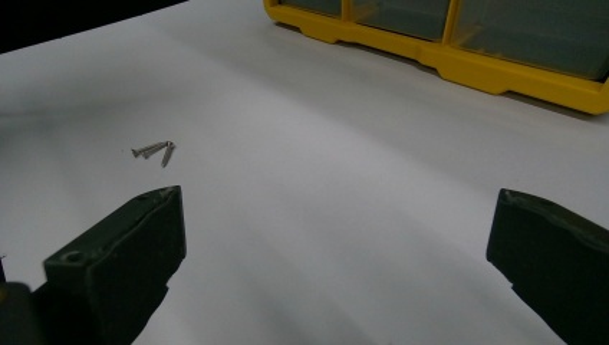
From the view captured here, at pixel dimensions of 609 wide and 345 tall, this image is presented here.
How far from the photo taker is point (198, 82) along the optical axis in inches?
13.24

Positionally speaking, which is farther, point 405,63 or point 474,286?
point 405,63

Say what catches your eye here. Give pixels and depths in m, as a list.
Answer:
- screws (154,150): 0.256 m

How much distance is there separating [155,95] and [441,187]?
0.944 ft

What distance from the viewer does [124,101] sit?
12.70 inches

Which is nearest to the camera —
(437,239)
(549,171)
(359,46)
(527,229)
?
(527,229)

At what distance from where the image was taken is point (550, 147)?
0.213m

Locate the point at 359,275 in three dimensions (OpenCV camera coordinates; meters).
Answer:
(0.029, 0.053, 0.160)

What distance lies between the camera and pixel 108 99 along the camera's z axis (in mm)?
328

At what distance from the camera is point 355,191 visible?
0.663 feet

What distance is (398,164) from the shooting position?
0.216 metres

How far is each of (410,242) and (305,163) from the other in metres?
0.092

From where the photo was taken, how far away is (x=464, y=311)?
0.467 feet

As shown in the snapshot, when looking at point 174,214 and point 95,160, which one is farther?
point 95,160

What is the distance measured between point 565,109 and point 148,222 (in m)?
0.297

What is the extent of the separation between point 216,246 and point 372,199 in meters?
0.099

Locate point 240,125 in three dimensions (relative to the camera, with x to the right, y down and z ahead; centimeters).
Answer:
(-5.5, -4.0, 26.9)

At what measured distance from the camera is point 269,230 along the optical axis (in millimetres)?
187
